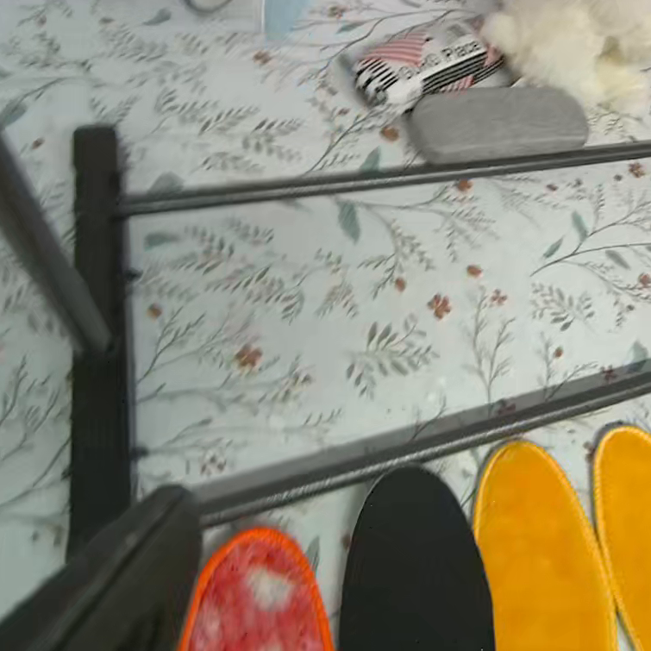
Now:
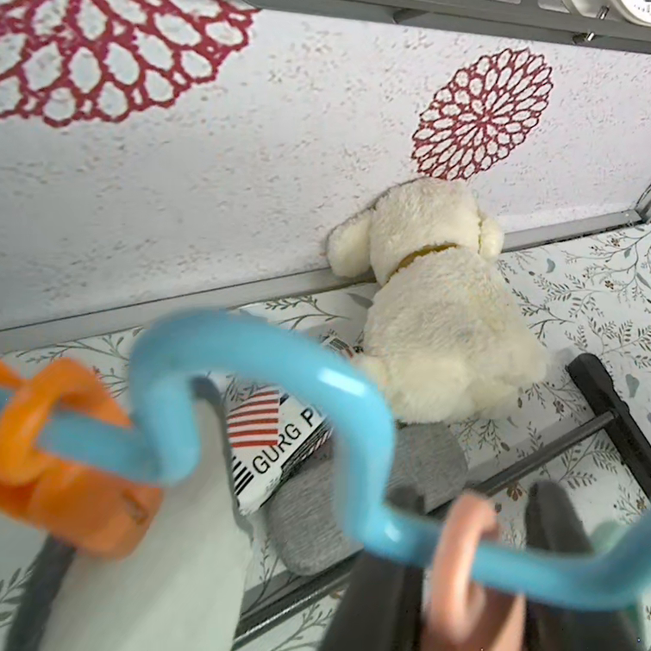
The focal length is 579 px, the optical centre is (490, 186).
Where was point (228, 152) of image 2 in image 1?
out of view
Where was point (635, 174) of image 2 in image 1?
out of view
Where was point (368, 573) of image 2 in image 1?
on the gripper
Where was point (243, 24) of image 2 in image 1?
out of view
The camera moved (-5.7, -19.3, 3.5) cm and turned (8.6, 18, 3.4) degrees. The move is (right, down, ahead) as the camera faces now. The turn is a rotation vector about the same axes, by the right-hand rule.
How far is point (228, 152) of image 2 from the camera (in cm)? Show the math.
In image 1: out of view, so can't triangulate
Depth ≈ 46.1 cm
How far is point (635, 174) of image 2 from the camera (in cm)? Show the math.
In image 1: out of view, so can't triangulate
Depth ≈ 96.6 cm
